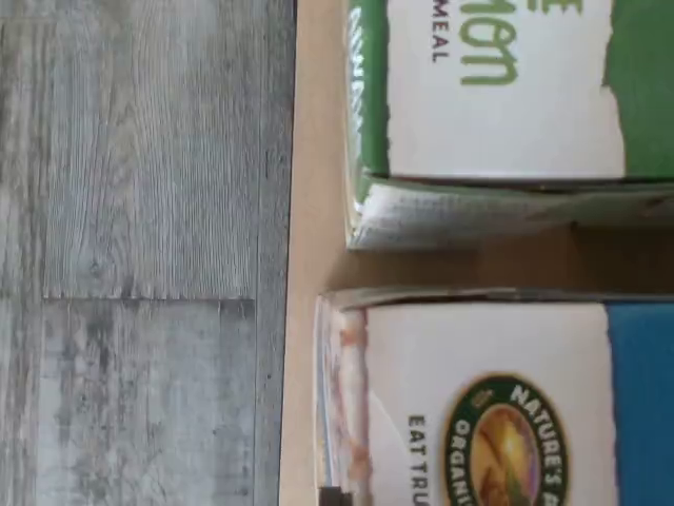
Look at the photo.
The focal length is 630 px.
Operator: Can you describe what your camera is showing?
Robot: Two printed food boxes sit on a tan surface at the right, with grey wood-look flooring at the left.
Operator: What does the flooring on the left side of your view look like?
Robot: Grey wood-look planks
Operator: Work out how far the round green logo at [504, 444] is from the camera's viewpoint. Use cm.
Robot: 10.7 cm.
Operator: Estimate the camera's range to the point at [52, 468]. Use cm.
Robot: 38.9 cm.
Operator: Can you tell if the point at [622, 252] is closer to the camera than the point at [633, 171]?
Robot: Nope.
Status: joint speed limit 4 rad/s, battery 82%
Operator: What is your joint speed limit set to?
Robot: 4 rad/s
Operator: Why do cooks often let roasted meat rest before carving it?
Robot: Resting helps the meat keep its juices when it is cut.
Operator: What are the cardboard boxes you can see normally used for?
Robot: They are used to package and store food.
